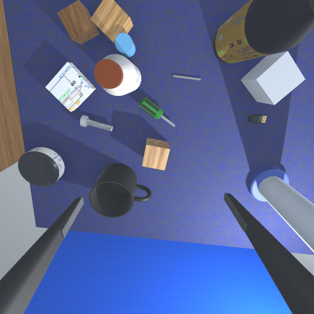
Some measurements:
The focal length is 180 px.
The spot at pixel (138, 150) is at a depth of 15.8 inches.
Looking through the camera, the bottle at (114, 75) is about 7.7 inches away.
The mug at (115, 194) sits 17.3 inches from the camera.
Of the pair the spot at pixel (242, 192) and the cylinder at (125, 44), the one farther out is the spot at pixel (242, 192).
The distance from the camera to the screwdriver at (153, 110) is 13.6 inches.
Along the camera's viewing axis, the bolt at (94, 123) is 14.2 inches out.
